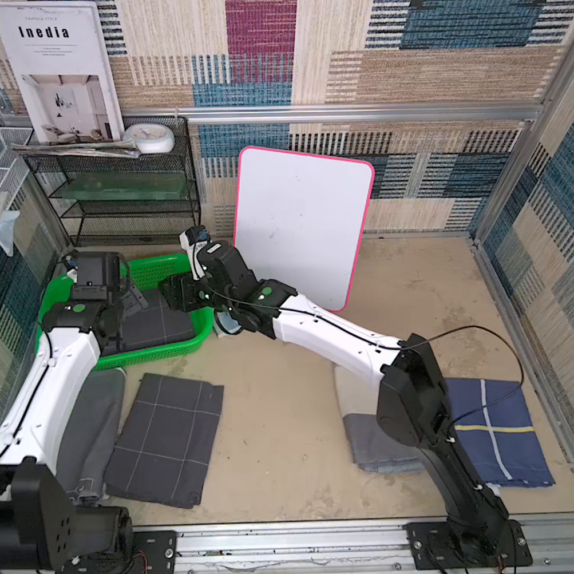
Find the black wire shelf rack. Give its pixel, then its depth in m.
(150, 197), 0.953 m
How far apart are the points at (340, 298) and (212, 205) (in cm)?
43.7
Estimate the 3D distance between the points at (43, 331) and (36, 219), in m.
0.703
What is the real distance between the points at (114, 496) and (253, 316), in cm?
45.9
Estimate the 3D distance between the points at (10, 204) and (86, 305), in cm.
39.2
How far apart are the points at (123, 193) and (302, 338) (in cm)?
56.7
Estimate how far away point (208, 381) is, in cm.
94.6
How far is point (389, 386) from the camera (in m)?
0.524
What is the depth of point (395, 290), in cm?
112.6
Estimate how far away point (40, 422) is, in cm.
45.0
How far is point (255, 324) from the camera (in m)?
0.650
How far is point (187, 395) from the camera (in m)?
0.923
